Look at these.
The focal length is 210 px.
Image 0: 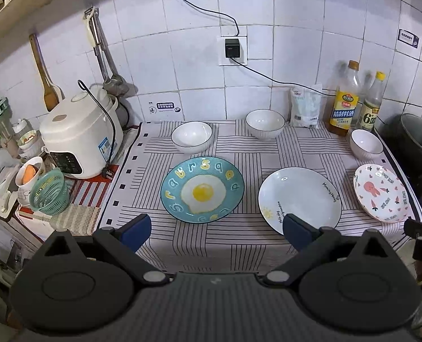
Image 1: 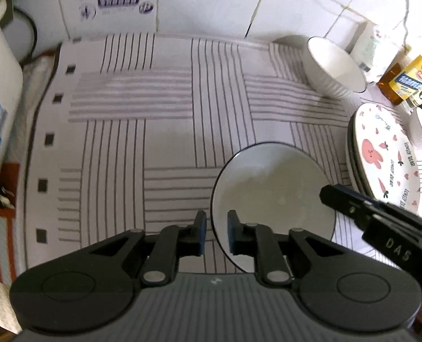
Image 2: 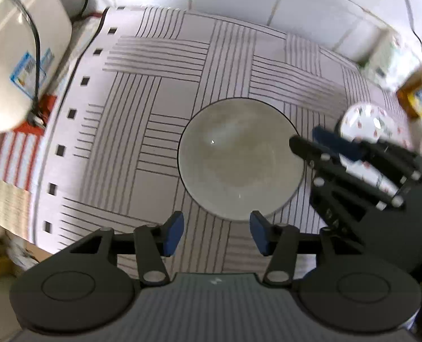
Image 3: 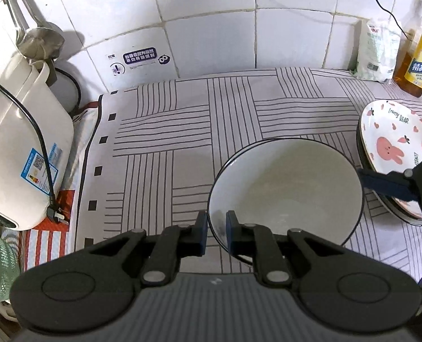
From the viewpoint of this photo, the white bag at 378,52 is 25.6 centimeters away.
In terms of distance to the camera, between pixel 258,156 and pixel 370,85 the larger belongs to pixel 370,85.
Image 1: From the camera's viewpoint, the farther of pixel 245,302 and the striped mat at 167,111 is the striped mat at 167,111.
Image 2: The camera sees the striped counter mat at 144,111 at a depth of 26.9 centimeters.
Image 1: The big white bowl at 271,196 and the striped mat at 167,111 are 15.1 centimeters apart.
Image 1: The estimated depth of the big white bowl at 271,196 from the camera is 17.7 centimeters.
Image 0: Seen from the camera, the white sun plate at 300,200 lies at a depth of 46.7 centimeters.
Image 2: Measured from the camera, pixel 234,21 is 30.7 centimeters away.
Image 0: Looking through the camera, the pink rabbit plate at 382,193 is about 44.6 centimeters away.
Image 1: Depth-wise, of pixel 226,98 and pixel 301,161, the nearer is pixel 301,161.
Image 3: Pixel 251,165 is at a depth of 17.6 centimeters.
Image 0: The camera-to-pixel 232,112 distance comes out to 70.7 centimeters.
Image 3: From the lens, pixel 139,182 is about 28.1 centimeters away.
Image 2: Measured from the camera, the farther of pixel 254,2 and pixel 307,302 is pixel 254,2.
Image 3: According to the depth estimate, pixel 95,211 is 26.7 centimeters from the camera.
